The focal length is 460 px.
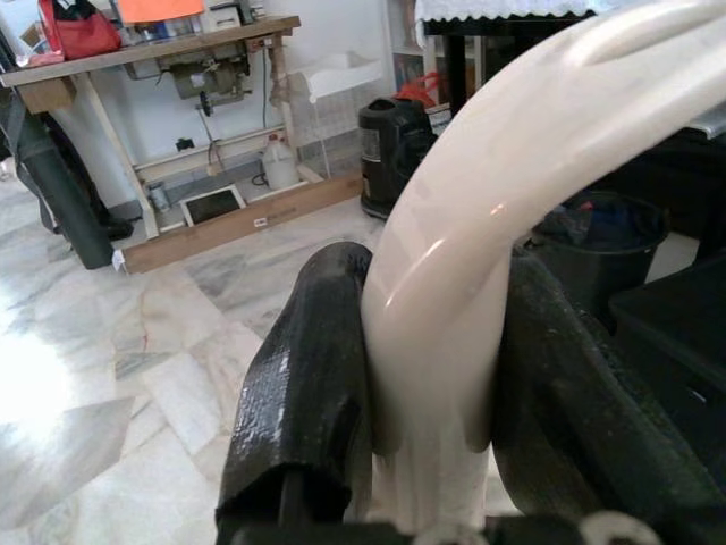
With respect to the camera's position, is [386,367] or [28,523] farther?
[28,523]

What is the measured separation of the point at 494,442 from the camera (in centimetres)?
7.2

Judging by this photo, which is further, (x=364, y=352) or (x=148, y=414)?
(x=148, y=414)

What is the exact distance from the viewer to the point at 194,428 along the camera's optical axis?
3.397ft

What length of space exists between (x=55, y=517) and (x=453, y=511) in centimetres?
114.3

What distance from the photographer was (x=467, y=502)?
0.259 ft

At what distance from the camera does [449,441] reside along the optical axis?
7.2cm

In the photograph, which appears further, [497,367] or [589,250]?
[589,250]

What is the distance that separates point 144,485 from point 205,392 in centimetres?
24.0

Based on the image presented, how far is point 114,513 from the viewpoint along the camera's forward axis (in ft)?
2.947

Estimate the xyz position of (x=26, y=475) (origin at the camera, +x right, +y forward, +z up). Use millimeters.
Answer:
(-740, 1005, -461)

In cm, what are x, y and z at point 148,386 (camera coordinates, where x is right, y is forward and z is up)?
(-55.2, 116.7, -31.1)

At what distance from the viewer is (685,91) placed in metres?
0.068

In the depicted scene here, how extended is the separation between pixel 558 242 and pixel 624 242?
5.14 inches

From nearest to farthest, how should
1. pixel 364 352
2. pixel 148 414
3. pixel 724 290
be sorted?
pixel 364 352 < pixel 724 290 < pixel 148 414

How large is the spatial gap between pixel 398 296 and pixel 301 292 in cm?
1.9

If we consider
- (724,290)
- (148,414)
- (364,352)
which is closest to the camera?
(364,352)

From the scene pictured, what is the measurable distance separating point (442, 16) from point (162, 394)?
1400mm

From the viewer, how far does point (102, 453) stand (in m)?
1.018

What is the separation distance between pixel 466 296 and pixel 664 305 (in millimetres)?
928

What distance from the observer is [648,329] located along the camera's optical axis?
0.795 metres

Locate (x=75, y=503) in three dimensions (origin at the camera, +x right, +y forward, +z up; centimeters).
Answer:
(-58.7, 93.0, -48.6)

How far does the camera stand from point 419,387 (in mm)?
66
